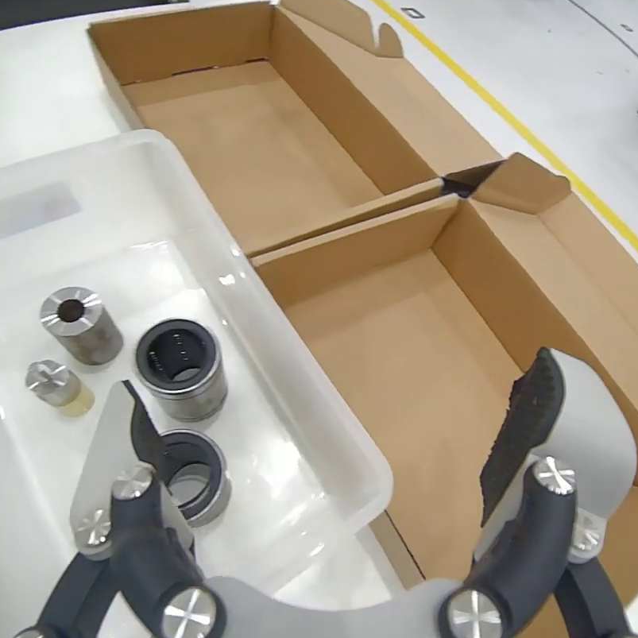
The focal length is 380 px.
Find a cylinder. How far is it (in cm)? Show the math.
Position in the image: (79, 324)
Edges: (52, 293), (116, 356)
Apparent size = √((116 - 52)² + (356 - 293)²) = 90 px
True size ≈ 6.0 cm
Distance = focal length · true size / apparent size = 380 · 6.0 / 90 = 25.3 cm
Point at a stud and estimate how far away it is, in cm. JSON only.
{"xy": [52, 386], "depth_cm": 23.8}
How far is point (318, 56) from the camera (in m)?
0.413
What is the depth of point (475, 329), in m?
0.372
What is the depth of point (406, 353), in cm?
34.6
